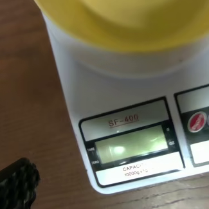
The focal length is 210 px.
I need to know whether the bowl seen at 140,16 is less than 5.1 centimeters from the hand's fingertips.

nope

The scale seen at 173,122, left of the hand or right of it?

right

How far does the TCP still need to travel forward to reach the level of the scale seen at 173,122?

0.054 meters

